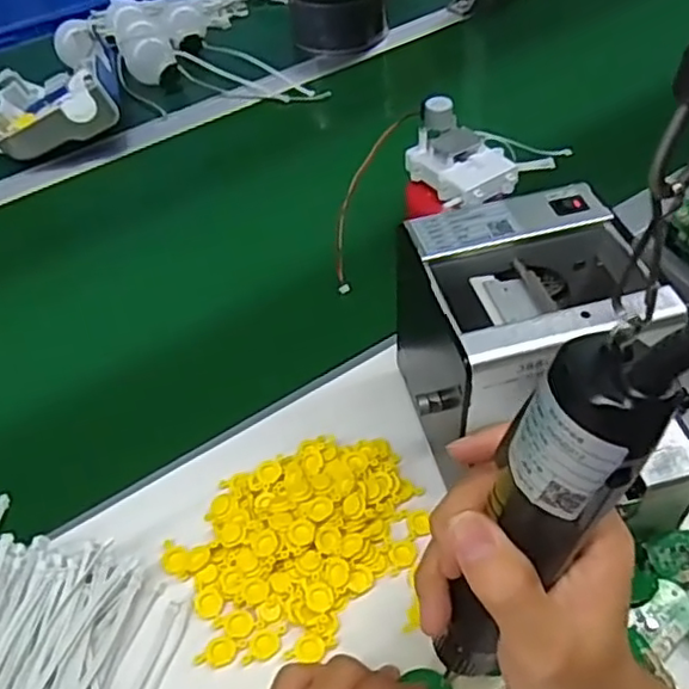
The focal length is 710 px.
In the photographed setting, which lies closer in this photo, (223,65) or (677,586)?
(677,586)

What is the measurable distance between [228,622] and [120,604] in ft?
0.21

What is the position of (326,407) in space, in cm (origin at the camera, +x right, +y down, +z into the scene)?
(-1.4, 4.8, 53.6)

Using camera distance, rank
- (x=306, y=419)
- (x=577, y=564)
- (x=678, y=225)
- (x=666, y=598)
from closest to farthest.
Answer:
(x=577, y=564) → (x=666, y=598) → (x=306, y=419) → (x=678, y=225)

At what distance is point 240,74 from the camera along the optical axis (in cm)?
87.8

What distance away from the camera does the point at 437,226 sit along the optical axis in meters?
0.43

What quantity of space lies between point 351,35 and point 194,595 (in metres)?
0.73

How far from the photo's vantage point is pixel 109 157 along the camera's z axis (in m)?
0.83

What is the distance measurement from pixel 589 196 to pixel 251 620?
1.081ft

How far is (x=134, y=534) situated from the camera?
0.46 metres

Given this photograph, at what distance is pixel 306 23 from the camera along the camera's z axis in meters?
0.91

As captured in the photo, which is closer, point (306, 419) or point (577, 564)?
point (577, 564)

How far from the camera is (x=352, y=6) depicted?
34.79 inches

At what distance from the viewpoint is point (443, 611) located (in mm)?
312

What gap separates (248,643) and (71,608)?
4.19 inches

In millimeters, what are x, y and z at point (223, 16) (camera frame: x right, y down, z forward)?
(-168, -457, 997)

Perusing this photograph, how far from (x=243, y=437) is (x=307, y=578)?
0.13 meters

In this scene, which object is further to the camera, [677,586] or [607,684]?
[677,586]

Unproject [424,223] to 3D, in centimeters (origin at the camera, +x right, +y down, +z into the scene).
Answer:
(4.8, -7.3, 43.5)

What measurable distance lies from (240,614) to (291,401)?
0.552 ft

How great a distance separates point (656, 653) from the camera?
39.1cm

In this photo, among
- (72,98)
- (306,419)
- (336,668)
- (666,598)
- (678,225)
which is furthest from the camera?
(72,98)

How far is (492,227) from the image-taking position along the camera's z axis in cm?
43.0
